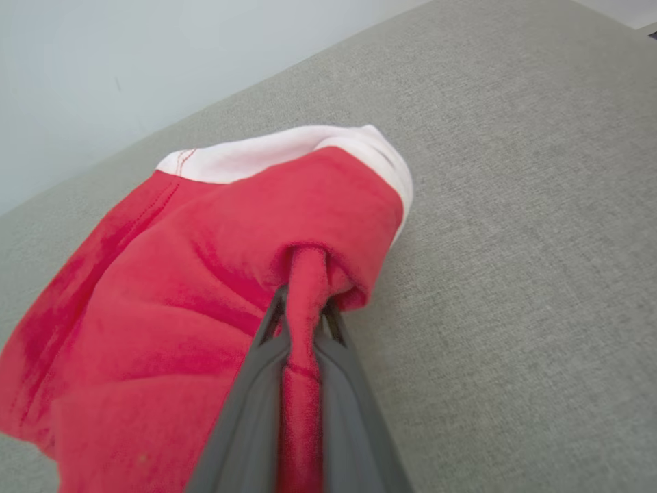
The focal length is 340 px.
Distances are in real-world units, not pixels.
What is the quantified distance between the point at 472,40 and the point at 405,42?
5.5 cm

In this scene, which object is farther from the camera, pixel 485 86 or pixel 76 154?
pixel 76 154

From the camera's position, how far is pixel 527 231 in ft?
0.54

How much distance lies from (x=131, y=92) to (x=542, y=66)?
0.50 meters

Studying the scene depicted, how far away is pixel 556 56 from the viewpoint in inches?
9.25

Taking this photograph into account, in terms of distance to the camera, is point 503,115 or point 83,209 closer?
point 503,115

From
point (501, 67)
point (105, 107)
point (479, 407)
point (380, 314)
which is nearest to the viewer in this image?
point (479, 407)

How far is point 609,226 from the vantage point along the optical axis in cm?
15.5

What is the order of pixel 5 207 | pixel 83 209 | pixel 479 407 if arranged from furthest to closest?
pixel 5 207, pixel 83 209, pixel 479 407

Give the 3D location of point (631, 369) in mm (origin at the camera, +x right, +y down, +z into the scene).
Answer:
(109, 44, 124)

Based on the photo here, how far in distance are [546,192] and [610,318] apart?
0.217 ft

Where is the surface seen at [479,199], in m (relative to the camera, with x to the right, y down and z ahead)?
(0.078, -0.024, 0.179)

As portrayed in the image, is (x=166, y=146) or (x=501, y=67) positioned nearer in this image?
(x=501, y=67)

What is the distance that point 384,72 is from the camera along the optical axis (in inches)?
10.70

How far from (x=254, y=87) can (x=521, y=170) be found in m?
0.25

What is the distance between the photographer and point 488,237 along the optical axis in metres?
0.17

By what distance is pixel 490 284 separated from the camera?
0.15 m

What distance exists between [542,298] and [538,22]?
24.3cm

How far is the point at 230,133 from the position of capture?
10.92 inches

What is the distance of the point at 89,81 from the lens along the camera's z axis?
43.8 cm

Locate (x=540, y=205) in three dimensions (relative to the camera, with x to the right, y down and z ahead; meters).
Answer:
(0.103, -0.020, 0.169)

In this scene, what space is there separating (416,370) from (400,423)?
21mm

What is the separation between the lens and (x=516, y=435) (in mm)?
121
